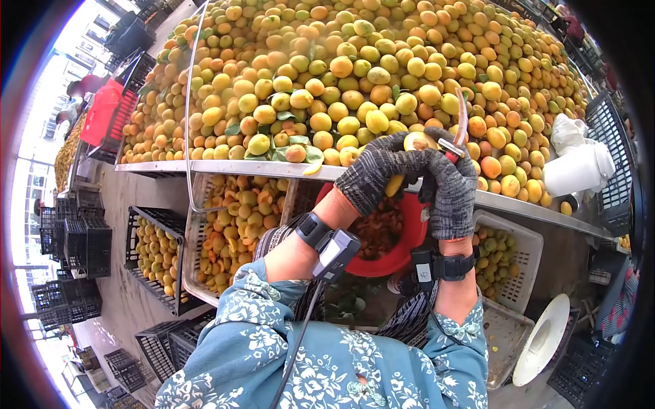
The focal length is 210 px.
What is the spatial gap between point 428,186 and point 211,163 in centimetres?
41.3

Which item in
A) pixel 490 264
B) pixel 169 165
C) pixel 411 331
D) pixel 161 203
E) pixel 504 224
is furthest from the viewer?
pixel 161 203

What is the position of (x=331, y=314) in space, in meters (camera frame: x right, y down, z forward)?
(0.022, 0.385, 0.766)

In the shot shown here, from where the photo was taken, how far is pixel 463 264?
233 mm

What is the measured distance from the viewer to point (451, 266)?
0.797 ft

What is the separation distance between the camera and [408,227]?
62.2cm

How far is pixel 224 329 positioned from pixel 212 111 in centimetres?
44.3

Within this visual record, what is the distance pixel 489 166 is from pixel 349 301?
656 millimetres

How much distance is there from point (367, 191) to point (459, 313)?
22.5cm

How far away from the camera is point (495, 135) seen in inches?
12.30

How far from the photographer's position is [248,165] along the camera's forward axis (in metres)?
0.38

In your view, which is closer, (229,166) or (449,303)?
(449,303)

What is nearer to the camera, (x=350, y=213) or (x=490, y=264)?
(x=350, y=213)

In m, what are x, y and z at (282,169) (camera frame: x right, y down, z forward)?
(-0.077, -0.085, 0.364)

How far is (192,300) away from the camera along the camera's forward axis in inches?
28.36

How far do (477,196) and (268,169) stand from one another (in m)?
0.39

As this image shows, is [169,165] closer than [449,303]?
No

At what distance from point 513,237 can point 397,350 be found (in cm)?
65.2

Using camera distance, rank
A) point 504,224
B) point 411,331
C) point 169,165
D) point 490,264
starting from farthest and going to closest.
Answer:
point 490,264
point 504,224
point 169,165
point 411,331

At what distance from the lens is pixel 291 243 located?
11.40 inches

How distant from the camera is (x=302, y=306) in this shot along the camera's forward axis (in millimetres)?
368

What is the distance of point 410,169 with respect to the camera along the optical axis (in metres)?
0.23

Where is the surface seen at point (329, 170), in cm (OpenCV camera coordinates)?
(0.6, -8.1, 35.6)
